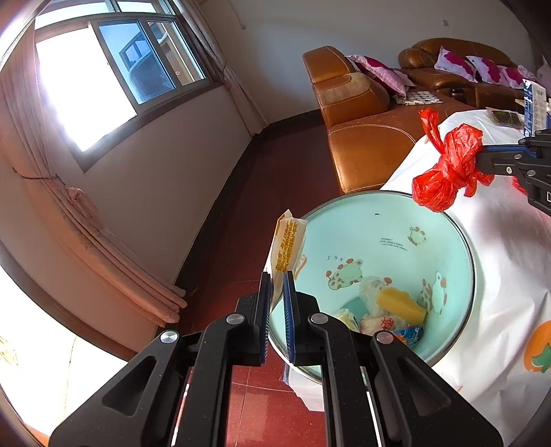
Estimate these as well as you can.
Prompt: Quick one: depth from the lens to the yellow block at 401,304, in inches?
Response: Looks like 10.4 inches.

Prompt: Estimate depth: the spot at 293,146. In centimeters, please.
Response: Estimated at 204.2 centimeters.

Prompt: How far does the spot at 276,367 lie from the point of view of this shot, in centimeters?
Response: The camera is 66.9 centimeters from the spot at 276,367.

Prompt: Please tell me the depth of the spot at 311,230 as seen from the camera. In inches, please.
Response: 10.6 inches.

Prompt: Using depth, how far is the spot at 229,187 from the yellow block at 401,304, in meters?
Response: That's roughly 1.646 meters.

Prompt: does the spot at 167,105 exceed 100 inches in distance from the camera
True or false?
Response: False.

